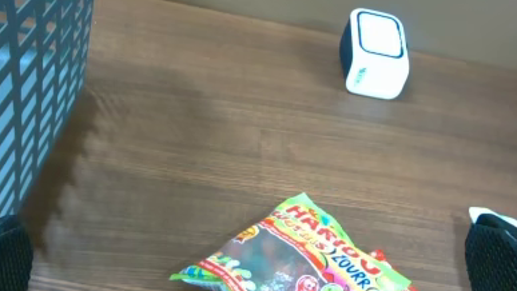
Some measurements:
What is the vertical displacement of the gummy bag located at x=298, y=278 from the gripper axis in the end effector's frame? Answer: 9.0 in down
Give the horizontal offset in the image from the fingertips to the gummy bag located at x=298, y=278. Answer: 1.5 in to the right
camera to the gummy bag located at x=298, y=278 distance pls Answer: 14.1 in
